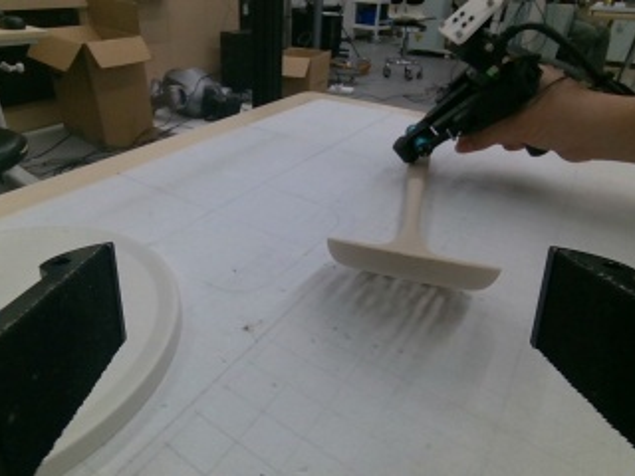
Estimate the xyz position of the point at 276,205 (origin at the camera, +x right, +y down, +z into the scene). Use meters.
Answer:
(-0.037, -0.030, 0.387)

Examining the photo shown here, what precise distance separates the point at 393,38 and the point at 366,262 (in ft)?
15.567

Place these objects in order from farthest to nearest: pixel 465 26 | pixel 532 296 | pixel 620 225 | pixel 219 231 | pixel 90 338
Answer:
pixel 620 225 > pixel 465 26 > pixel 219 231 > pixel 532 296 > pixel 90 338

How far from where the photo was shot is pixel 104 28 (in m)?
2.184

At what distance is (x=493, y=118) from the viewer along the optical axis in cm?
40.1

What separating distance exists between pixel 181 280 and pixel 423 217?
21.7 cm

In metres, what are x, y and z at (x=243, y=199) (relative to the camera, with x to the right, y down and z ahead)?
(-0.069, -0.036, 0.392)

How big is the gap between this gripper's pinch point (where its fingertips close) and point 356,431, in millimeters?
119

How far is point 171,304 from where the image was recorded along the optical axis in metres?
0.245

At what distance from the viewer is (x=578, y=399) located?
227 mm

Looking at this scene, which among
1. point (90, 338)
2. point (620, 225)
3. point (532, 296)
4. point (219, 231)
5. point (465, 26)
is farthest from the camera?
point (620, 225)

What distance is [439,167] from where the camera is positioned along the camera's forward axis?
49.2 cm

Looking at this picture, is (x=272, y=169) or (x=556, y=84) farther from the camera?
(x=272, y=169)

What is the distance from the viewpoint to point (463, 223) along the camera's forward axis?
1.255 ft

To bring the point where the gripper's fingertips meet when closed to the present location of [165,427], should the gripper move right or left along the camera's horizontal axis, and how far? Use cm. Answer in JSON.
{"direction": "left", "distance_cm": 7.0}

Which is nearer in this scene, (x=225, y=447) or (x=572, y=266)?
(x=572, y=266)

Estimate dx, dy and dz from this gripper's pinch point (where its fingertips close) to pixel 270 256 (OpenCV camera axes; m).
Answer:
(-0.036, 0.008, 0.202)

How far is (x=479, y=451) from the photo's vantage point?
0.643ft

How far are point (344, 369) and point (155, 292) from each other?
12.0 cm

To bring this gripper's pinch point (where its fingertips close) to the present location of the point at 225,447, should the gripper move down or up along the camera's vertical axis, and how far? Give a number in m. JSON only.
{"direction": "down", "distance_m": 0.085}

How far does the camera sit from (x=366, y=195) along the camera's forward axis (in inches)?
16.50

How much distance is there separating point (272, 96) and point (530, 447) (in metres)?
1.493

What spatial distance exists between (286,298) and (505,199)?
0.265 m

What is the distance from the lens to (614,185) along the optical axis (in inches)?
19.09

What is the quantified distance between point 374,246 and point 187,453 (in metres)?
0.138

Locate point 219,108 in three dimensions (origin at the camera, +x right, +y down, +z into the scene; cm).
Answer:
(-59.1, -78.0, 253.2)

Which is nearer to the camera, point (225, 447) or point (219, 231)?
point (225, 447)
